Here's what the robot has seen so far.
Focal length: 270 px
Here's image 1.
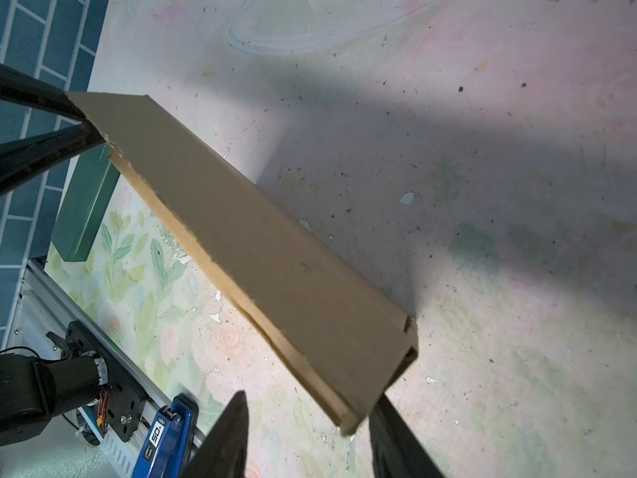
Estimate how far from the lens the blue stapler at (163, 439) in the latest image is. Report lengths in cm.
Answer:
Looks like 27.3 centimetres.
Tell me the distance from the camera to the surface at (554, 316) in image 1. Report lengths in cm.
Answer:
19.0 centimetres from the camera.
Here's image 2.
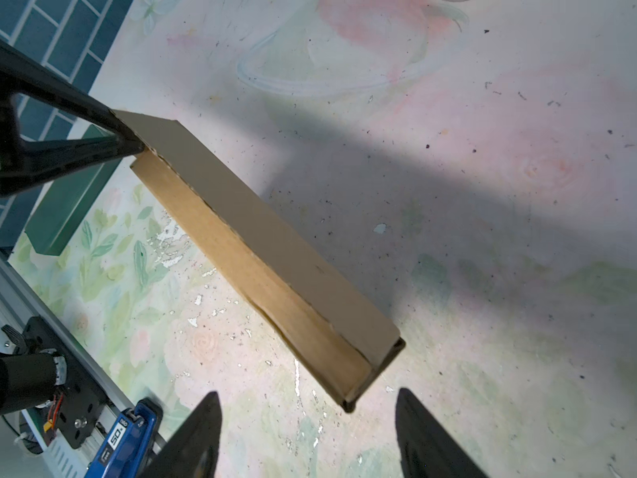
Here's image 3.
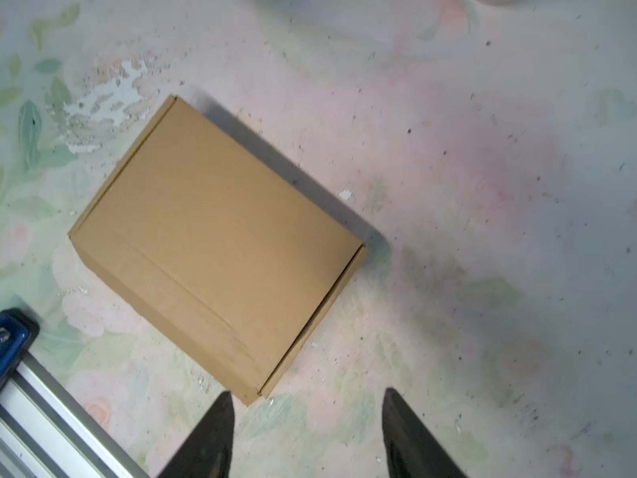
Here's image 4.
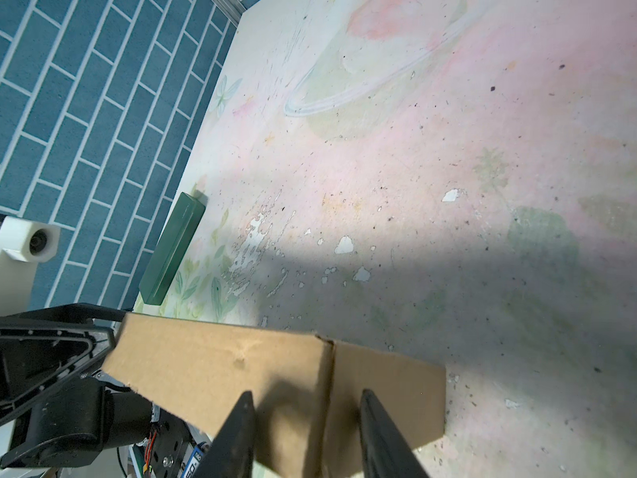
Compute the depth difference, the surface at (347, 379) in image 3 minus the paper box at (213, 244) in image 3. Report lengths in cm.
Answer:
The surface at (347, 379) in image 3 sits 3.8 centimetres further back.
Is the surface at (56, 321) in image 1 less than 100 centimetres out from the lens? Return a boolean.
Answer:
True
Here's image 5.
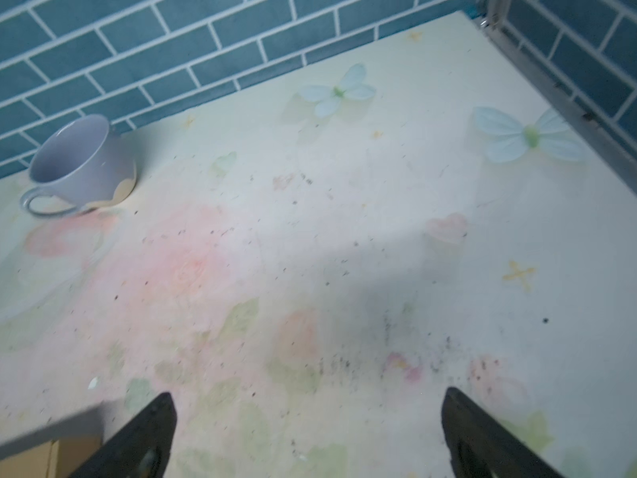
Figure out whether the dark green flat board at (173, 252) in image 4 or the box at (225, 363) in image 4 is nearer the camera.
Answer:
The box is nearer.
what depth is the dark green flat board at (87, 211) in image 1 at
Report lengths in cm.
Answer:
It's about 39.3 centimetres away.
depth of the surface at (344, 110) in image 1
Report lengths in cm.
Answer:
The surface at (344, 110) in image 1 sits about 26.4 centimetres away.
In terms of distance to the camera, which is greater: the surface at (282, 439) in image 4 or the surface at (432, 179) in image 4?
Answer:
The surface at (432, 179) in image 4 is further away.
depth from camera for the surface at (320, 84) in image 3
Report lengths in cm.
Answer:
Close to 28.0 centimetres.
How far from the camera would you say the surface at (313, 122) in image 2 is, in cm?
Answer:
I'd say 32.1 centimetres.
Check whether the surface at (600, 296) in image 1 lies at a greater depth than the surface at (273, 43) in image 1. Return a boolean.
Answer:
False
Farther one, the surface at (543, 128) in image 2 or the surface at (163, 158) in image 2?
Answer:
the surface at (543, 128) in image 2
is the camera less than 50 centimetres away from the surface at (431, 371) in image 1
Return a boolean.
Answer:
True
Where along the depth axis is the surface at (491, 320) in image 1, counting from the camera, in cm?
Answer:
Looks like 20.4 centimetres.
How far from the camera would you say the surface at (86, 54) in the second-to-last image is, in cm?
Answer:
50.0 centimetres from the camera.
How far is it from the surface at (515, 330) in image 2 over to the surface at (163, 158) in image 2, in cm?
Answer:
Estimated: 28.5 centimetres.
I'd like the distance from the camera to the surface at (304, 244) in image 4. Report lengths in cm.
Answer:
Depth: 30.6 centimetres.
